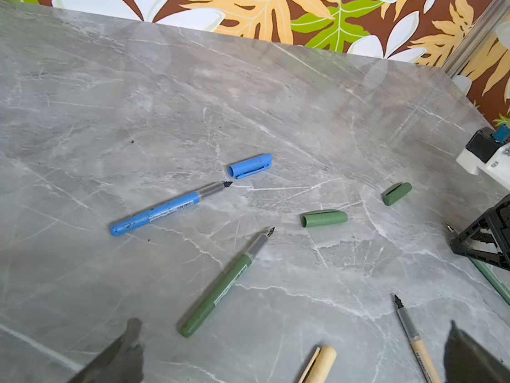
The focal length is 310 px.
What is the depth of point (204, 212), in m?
0.31
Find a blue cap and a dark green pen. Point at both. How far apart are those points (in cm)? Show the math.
Blue cap: at (259, 163), depth ≈ 36.0 cm
Dark green pen: at (247, 257), depth ≈ 28.6 cm
Gap across the image ≈ 8.6 cm
Depth gap = 36.0 - 28.6 = 7.4 cm
Straight-line distance = sqrt(gap across the image^2 + depth gap^2) = sqrt(8.6^2 + 7.4^2) = 11.3 cm
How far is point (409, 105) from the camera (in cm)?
60.5
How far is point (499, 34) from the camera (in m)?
0.72
